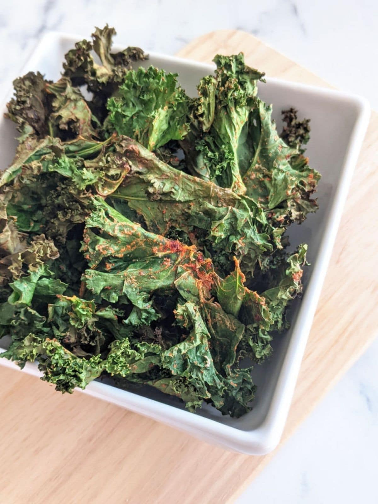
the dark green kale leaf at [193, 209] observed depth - 363 mm.
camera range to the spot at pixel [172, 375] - 355 mm.
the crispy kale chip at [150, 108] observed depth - 380 mm.
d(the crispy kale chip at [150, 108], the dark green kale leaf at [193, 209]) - 57 mm.
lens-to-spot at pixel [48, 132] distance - 402 mm.
